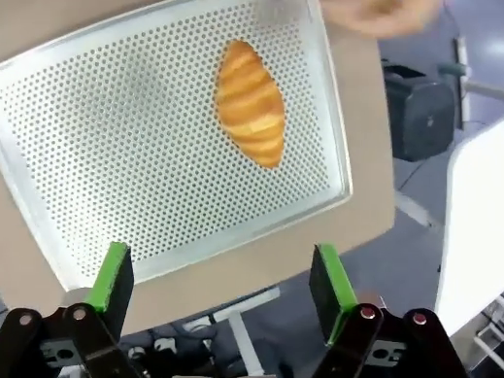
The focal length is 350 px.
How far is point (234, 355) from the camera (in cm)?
175.7
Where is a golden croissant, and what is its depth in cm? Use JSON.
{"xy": [252, 103], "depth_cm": 35.6}
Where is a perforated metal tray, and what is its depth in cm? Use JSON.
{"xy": [105, 149], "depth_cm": 37.9}
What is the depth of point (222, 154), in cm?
41.5
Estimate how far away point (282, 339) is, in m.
1.825
